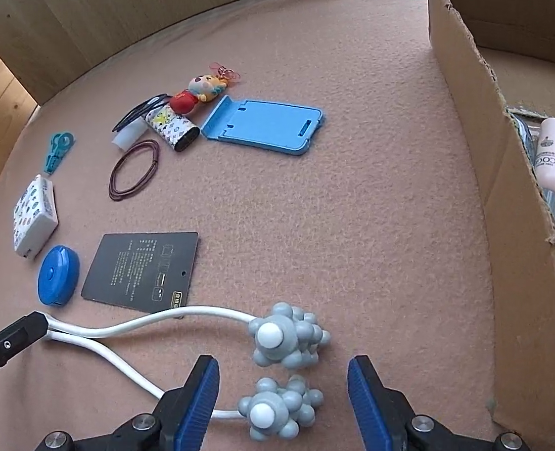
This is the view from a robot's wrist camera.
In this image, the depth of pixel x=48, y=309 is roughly 20.6 centimeters.
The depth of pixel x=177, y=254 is 17.7 centimeters.
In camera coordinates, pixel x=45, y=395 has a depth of 17.3 centimeters.
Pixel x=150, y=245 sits 18.8 centimeters from the camera.
